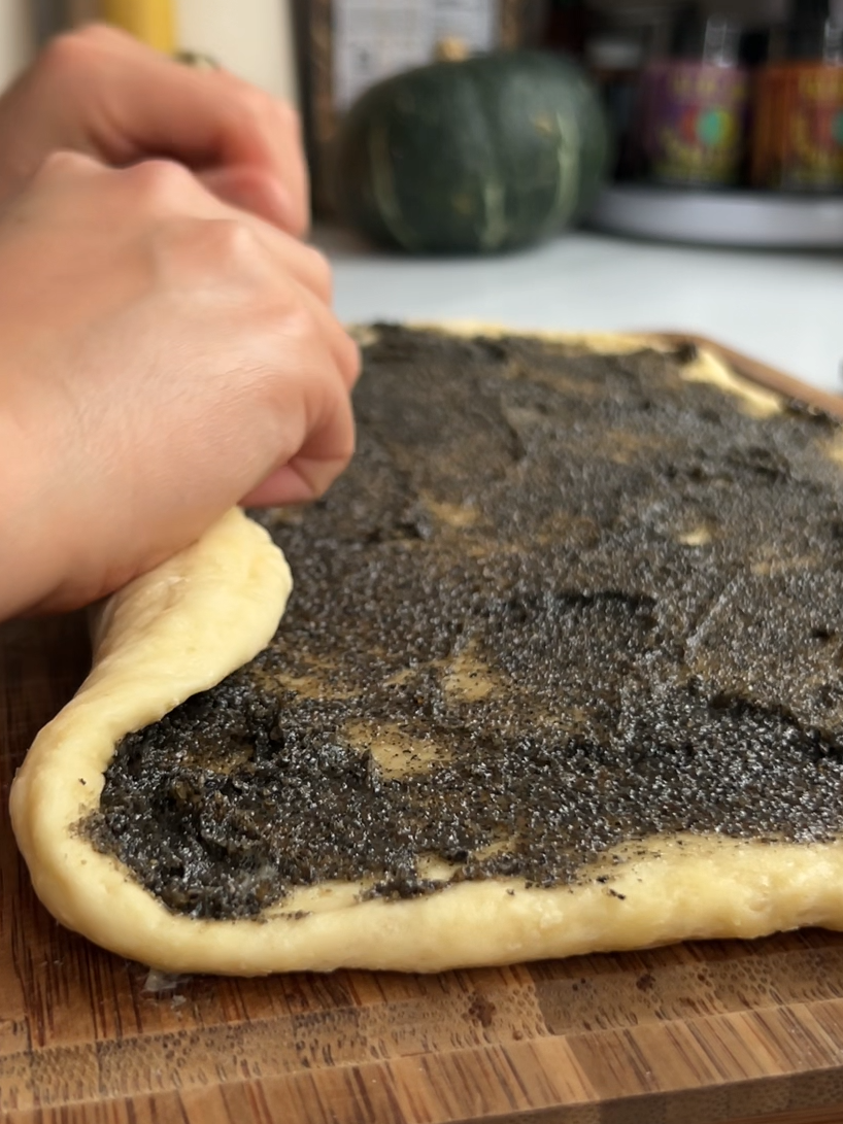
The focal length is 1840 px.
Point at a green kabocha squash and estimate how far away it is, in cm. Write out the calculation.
Location: (472, 152)
Edges: (335, 184), (605, 126)
Apparent span = sqrt((605 - 335)^2 + (184 - 126)^2) = 276 px
Actual span ≈ 16.5 cm
Distance from the camera = focal length * actual span / apparent span = 1840 * 16.5 / 276 = 110.0 cm
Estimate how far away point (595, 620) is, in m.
0.600
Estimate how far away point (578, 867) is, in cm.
52.0
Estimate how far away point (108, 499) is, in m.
0.553
